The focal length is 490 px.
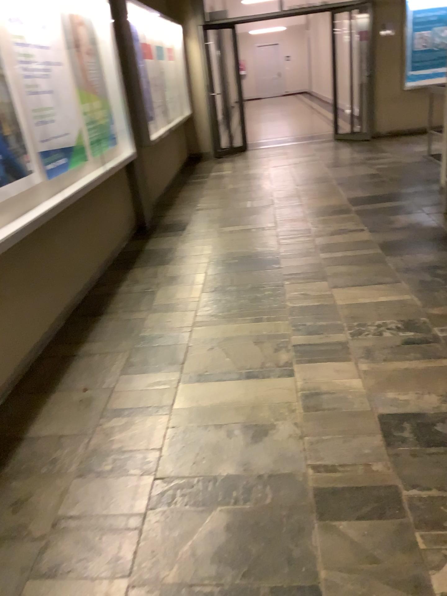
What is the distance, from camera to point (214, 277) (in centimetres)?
373

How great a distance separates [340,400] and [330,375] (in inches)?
8.2

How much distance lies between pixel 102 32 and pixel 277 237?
2339 millimetres

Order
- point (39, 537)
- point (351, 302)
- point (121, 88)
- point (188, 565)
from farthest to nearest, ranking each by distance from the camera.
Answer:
point (121, 88), point (351, 302), point (39, 537), point (188, 565)

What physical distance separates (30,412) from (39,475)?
0.48m

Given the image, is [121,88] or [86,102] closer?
[86,102]

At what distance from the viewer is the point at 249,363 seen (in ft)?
8.45

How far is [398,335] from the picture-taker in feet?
8.71

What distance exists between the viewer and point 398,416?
6.73ft

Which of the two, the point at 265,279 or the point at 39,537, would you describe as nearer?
the point at 39,537

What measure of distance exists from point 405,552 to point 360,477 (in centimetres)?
31

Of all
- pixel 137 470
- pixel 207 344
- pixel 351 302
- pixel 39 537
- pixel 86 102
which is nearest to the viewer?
pixel 39 537

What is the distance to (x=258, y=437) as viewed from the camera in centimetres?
204

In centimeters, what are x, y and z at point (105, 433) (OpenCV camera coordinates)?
(-52, 63, 218)

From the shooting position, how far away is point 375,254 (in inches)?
149

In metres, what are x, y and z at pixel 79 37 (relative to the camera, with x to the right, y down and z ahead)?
(-1.06, -1.89, 3.66)

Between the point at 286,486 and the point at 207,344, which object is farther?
the point at 207,344

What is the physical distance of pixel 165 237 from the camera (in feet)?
15.7

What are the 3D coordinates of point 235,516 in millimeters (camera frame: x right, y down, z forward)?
(43, 771, 1687)

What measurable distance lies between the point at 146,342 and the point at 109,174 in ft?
5.85

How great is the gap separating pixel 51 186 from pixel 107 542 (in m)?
2.18

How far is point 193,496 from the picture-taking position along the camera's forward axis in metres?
1.79

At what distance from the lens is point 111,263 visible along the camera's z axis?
422cm
